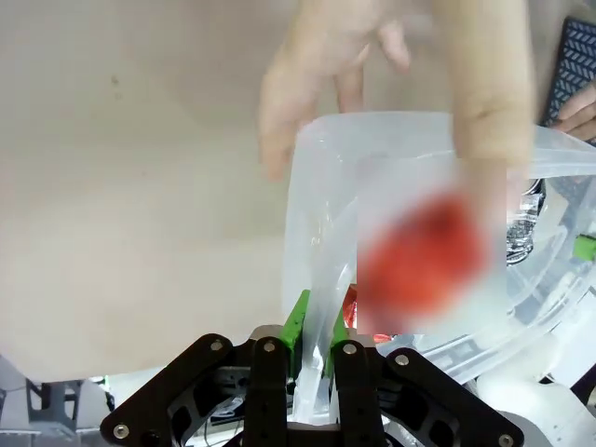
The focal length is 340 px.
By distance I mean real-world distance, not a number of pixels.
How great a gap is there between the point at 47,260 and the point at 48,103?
0.581 feet

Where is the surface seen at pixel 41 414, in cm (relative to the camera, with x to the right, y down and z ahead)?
(-153.6, 111.5, 135.8)

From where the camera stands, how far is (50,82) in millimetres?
206

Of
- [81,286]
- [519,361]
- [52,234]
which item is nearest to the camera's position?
[52,234]

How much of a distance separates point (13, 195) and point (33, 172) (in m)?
0.038

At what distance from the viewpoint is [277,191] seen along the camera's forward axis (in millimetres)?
353

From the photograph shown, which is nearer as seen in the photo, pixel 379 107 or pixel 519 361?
pixel 379 107

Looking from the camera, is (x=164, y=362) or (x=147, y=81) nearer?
(x=147, y=81)

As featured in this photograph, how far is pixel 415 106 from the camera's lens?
1.120ft

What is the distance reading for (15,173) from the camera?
0.234 meters

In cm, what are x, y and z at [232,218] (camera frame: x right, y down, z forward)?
(-7.0, -1.1, 35.3)

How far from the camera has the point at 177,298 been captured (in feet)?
1.306

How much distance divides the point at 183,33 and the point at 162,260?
0.237 metres

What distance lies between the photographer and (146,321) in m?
0.406

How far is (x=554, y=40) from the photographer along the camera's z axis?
1.094ft

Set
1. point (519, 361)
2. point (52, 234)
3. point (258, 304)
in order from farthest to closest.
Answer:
point (519, 361) → point (258, 304) → point (52, 234)

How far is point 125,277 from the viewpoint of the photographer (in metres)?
0.351

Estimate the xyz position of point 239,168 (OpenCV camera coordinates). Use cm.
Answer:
(-5.7, -5.8, 32.1)

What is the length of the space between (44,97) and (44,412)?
6.981 feet

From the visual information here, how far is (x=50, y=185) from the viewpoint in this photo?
0.258 m

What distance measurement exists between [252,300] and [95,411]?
7.456ft

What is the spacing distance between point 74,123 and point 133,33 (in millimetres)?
92

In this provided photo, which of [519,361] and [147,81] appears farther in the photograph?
[519,361]
